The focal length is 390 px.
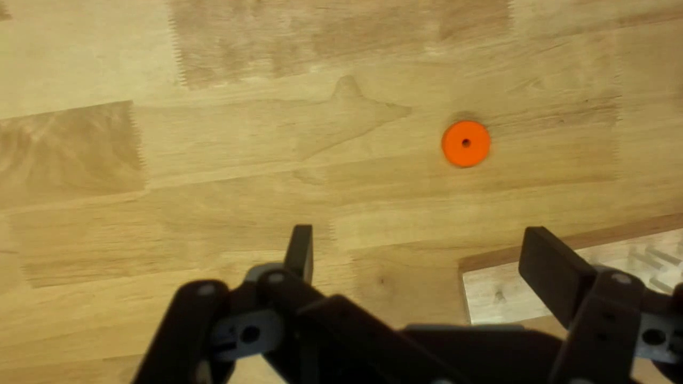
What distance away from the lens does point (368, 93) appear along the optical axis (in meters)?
0.327

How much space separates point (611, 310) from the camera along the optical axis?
3.66 inches

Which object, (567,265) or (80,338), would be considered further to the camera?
(80,338)

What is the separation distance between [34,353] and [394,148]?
15.55 inches

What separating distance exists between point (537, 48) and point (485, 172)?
0.349ft

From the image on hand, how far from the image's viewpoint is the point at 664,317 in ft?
0.361

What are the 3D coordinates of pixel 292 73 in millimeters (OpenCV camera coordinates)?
(-42, -100, 326)

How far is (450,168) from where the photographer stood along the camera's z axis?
33.4 centimetres

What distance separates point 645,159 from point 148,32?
427mm

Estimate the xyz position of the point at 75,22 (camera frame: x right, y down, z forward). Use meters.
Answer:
(-0.222, -0.142, 0.325)

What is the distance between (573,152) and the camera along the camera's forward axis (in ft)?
1.075

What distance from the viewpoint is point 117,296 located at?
0.366 m

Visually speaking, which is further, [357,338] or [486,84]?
[486,84]

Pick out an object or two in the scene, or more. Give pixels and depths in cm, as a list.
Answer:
- orange disc (454,151): 32.5 cm
- wooden pegboard (507,299): 34.7 cm

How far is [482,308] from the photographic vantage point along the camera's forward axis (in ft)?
1.146

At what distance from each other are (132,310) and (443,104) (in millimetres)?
338

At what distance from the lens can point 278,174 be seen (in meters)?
0.341

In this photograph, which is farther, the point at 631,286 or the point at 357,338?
the point at 631,286
